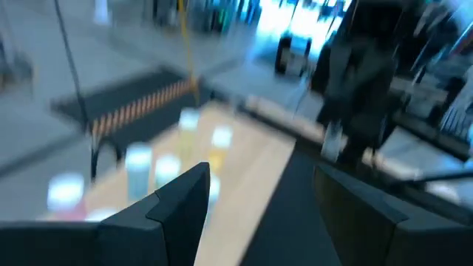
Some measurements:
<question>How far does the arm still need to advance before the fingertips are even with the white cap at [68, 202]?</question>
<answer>72 mm</answer>
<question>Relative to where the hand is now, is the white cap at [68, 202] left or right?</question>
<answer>left</answer>
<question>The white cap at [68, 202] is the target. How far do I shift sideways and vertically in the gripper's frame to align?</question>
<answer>left: 154 mm and down: 66 mm</answer>
